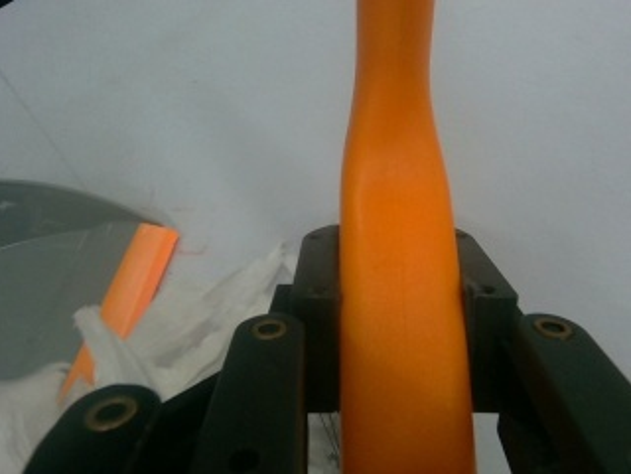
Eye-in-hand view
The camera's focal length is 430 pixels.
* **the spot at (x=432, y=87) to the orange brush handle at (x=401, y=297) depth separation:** 5.2 inches
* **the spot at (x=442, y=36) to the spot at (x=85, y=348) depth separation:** 1.9 inches
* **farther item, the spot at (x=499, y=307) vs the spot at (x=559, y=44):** The spot at (x=559, y=44)
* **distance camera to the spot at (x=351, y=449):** 2.8 inches
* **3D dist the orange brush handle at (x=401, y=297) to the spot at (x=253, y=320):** 1.0 inches
